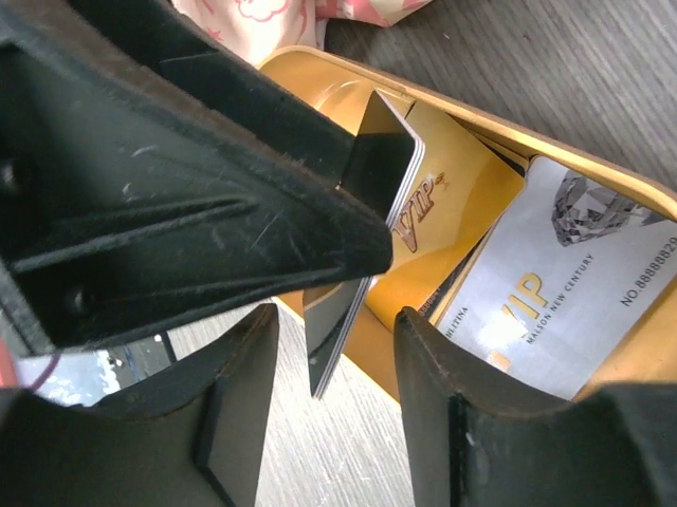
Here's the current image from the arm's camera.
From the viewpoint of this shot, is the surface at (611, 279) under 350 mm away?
Yes.
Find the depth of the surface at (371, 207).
121 mm.
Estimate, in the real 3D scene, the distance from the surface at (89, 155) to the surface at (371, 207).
66 mm.
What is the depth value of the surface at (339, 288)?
126 mm.
